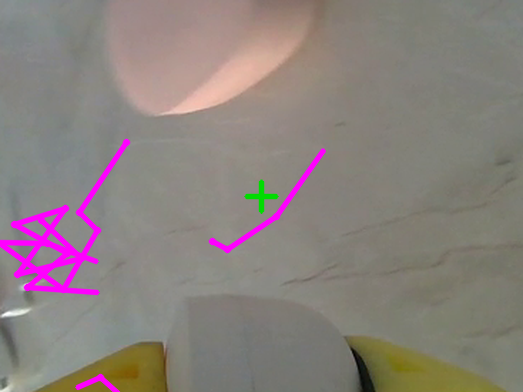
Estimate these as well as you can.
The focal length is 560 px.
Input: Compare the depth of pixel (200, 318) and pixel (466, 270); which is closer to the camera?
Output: Pixel (200, 318).
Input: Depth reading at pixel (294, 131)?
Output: 5.4 inches.
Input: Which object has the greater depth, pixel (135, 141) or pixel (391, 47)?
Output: Pixel (135, 141).
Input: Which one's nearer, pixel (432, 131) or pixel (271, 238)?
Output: Pixel (432, 131).
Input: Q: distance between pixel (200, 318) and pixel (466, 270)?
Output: 2.4 inches.
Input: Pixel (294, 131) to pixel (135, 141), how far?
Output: 2.9 inches.
